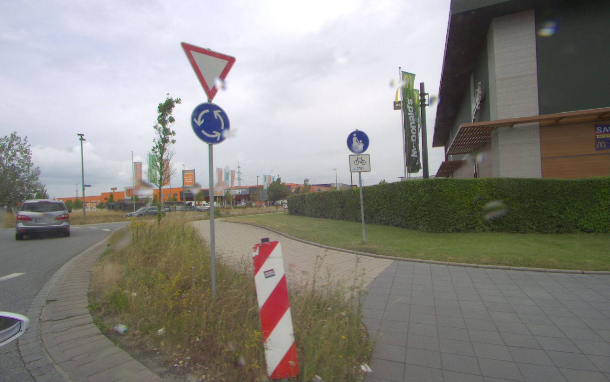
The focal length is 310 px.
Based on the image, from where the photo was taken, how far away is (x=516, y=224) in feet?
29.6

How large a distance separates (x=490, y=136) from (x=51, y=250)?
18.8 metres

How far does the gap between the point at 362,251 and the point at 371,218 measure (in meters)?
6.26

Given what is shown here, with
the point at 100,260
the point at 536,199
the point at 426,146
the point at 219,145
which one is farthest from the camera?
the point at 426,146

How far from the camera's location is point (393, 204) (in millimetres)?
11934

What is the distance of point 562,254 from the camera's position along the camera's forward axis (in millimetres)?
6301

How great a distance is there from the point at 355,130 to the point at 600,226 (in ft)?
22.5

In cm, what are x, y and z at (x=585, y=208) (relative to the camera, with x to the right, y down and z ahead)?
(747, 28, 831)

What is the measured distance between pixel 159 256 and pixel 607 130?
56.3 ft

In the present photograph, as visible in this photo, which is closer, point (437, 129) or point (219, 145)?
point (219, 145)

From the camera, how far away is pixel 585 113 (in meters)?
12.2

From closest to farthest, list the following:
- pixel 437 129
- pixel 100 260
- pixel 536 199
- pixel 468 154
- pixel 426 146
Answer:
pixel 100 260
pixel 536 199
pixel 468 154
pixel 437 129
pixel 426 146

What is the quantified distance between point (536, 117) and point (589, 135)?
95.0 inches

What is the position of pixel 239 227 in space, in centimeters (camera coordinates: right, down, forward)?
(-315, 140, 1494)

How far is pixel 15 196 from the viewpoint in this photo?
39954 mm

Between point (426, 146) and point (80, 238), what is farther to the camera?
point (426, 146)

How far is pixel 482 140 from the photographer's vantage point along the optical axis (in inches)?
682

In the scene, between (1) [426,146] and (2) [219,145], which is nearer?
(2) [219,145]

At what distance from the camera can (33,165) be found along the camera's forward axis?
41.4m

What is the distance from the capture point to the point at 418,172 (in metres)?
29.3

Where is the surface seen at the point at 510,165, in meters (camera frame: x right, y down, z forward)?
(9.20, -1.37, 13.97)

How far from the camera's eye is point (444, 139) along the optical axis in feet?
146

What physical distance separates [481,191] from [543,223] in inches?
69.5
